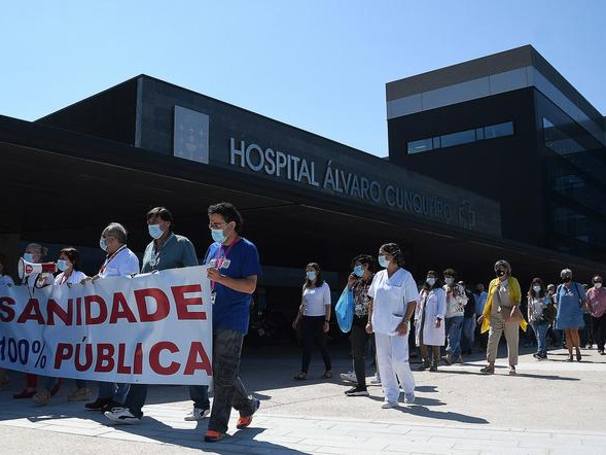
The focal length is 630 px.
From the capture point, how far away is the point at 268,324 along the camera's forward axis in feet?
73.7

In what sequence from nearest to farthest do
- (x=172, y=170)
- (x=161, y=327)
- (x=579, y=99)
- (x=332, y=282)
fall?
1. (x=161, y=327)
2. (x=172, y=170)
3. (x=332, y=282)
4. (x=579, y=99)

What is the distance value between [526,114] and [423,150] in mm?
8094

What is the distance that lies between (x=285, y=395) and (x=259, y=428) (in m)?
2.48

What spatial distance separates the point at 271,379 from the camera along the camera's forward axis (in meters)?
10.5

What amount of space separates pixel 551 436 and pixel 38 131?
24.0 ft

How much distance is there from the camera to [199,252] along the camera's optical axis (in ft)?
71.1

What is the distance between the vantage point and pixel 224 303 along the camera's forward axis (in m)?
5.50

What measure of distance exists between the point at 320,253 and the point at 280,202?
10.6 m

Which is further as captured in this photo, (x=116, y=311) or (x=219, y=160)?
(x=219, y=160)

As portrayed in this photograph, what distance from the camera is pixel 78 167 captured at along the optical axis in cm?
1015

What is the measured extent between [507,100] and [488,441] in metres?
42.8

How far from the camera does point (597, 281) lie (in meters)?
15.7

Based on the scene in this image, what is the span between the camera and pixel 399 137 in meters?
48.9

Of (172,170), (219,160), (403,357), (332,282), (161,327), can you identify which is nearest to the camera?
(161,327)

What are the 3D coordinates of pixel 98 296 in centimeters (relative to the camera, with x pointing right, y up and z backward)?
(-226, -77, -697)

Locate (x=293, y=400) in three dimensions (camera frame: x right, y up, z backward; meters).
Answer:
(-0.12, -2.17, -7.83)

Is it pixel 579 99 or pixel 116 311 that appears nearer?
pixel 116 311

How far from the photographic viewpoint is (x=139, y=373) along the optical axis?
20.2ft

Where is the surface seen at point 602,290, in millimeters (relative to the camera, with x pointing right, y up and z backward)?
(7644, -1616, -15818)

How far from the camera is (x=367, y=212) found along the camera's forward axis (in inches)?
570

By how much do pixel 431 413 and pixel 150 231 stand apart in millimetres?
3578

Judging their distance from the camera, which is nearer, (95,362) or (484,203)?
(95,362)
